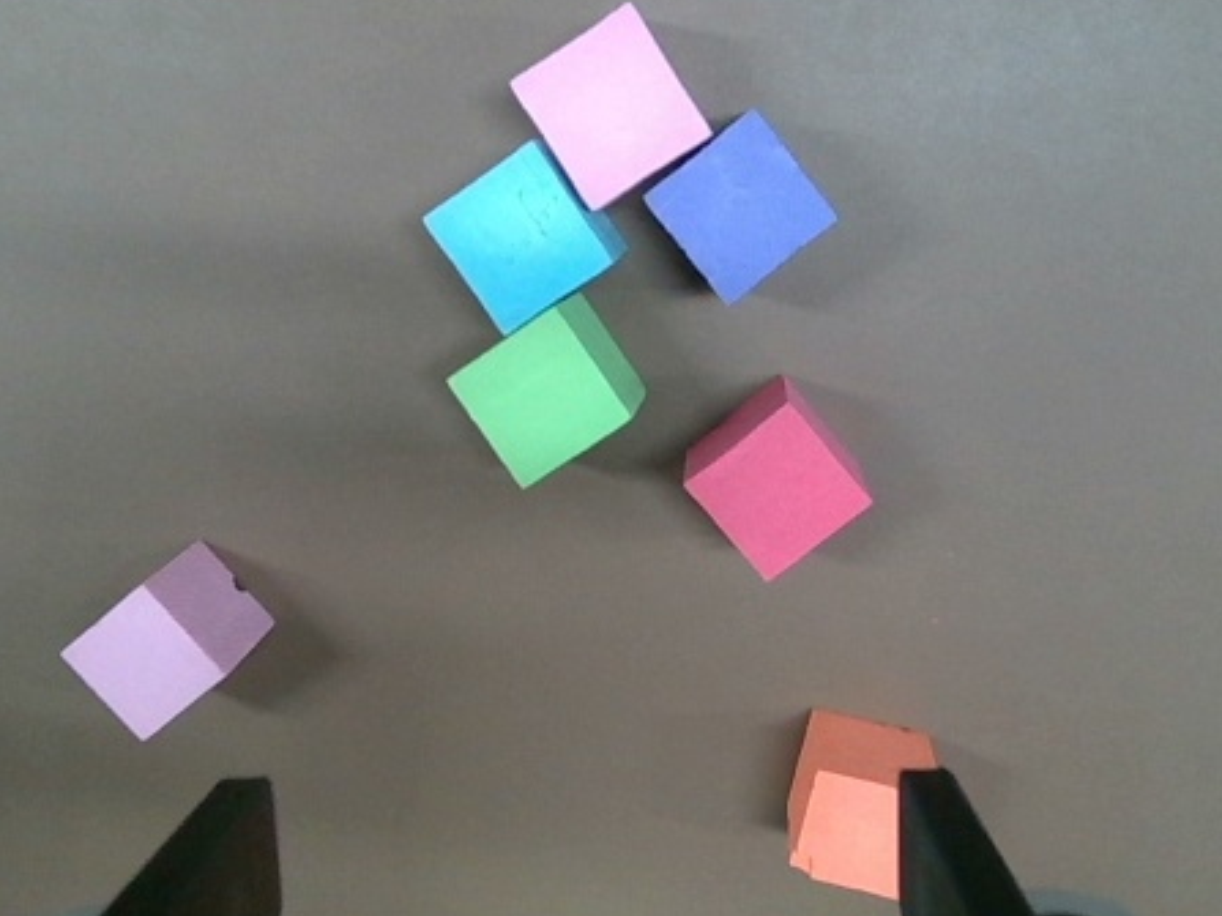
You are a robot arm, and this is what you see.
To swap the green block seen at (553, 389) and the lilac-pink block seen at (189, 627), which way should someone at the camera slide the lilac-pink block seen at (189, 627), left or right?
right
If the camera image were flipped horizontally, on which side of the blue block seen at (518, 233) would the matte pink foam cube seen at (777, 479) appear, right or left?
left
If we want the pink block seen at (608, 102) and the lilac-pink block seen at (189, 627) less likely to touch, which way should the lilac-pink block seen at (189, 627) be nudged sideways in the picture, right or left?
left
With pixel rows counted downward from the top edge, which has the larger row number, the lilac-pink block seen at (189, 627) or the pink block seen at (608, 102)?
the lilac-pink block
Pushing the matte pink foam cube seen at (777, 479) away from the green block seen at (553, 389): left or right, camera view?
right
